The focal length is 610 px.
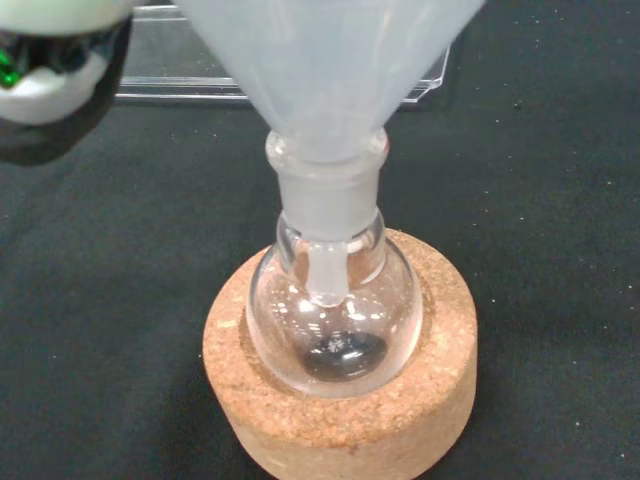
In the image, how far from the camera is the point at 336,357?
0.155 meters

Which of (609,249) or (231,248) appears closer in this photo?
(609,249)

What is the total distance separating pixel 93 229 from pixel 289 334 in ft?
0.471

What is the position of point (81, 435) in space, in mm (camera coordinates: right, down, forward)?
(-76, 61, 194)

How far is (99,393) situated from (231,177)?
11.3 centimetres

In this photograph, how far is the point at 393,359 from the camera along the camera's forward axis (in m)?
0.159

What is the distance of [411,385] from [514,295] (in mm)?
69

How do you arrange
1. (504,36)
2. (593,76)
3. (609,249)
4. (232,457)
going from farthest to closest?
1. (504,36)
2. (593,76)
3. (609,249)
4. (232,457)

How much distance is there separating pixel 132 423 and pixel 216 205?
10.3 cm

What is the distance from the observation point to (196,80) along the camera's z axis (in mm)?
341

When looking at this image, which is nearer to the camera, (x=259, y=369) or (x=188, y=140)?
(x=259, y=369)

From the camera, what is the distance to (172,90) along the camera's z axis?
33.8cm

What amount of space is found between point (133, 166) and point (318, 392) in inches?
7.14

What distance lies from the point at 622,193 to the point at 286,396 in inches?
6.18

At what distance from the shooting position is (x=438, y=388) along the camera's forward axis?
15.6 centimetres

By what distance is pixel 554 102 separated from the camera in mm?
281

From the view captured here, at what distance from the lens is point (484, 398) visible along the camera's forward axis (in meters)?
0.183

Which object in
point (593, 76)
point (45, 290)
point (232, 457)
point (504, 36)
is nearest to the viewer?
point (232, 457)

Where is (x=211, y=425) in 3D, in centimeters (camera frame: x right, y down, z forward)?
(-3.4, 5.7, 19.0)

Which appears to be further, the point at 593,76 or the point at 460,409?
the point at 593,76

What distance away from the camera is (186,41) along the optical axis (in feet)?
1.239

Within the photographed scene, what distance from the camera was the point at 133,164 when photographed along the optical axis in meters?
0.296

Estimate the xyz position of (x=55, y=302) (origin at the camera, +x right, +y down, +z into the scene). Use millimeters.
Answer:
(-103, 24, 237)
